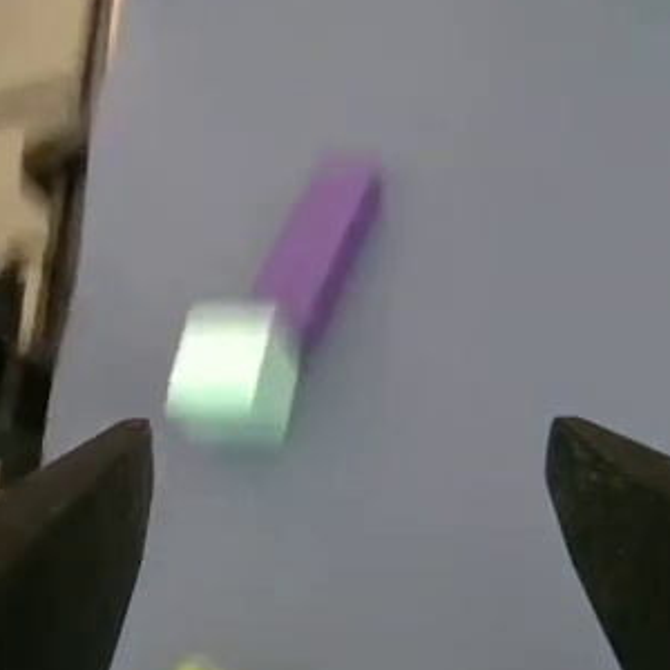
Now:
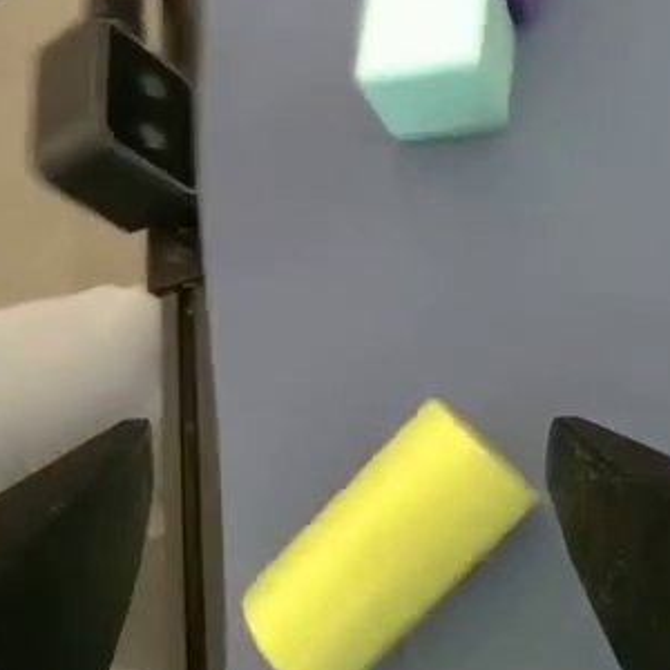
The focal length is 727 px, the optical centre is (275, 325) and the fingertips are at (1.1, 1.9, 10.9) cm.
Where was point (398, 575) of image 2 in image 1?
out of view
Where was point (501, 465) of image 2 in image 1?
out of view
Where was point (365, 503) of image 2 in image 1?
out of view
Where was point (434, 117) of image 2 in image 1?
[225, 430]
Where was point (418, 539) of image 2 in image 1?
out of view
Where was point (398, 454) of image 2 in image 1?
out of view
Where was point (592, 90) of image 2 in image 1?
[348, 423]
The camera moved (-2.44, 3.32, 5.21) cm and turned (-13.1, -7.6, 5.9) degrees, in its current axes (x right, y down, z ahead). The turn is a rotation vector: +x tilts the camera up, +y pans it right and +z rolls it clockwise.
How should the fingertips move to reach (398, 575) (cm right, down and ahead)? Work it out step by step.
Match in image 1: out of view, so can't triangulate
Depth: about 14.0 cm
Right of the camera = (x - centre x) * depth / focal length = (398 - 275) * 14.0 / 727 = 2.4 cm
Down from the camera = (y - centre y) * depth / focal length = (575 - 325) * 14.0 / 727 = 4.8 cm
From the fingertips = (right, down, depth) - fingertips = (2.4, 4.8, 14.0) - (1.1, 1.9, 10.9) = (1.3, 2.9, 3.1) cm
Between the fingers? no
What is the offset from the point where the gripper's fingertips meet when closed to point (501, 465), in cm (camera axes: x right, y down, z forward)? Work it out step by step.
Match in image 1: out of view, so can't triangulate
Depth: about 14.0 cm
Right of the camera = (x - centre x) * depth / focal length = (501 - 275) * 14.0 / 727 = 4.4 cm
Down from the camera = (y - centre y) * depth / focal length = (465 - 325) * 14.0 / 727 = 2.7 cm
From the fingertips = (right, down, depth) - fingertips = (4.4, 2.7, 14.0) - (1.1, 1.9, 10.9) = (3.3, 0.8, 3.1) cm
Between the fingers? no
